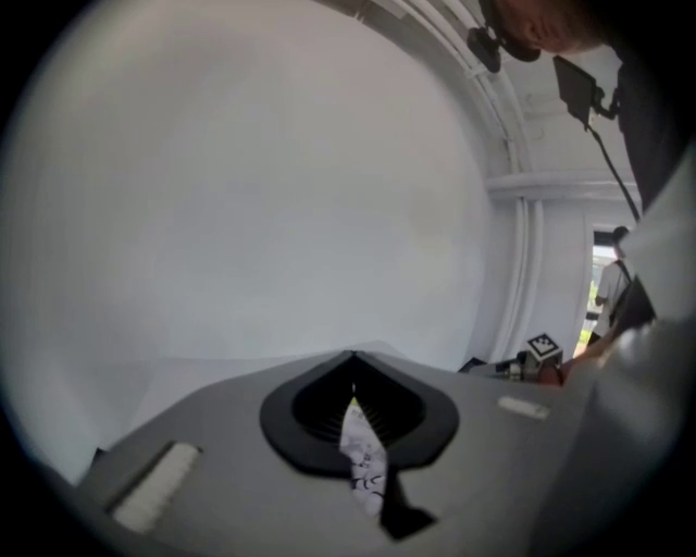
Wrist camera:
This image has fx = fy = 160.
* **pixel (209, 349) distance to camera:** 349 millimeters.
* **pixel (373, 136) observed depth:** 496 millimeters.
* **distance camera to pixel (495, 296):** 1370 millimeters.
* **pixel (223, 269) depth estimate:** 351 millimeters.
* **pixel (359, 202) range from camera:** 514 millimeters.
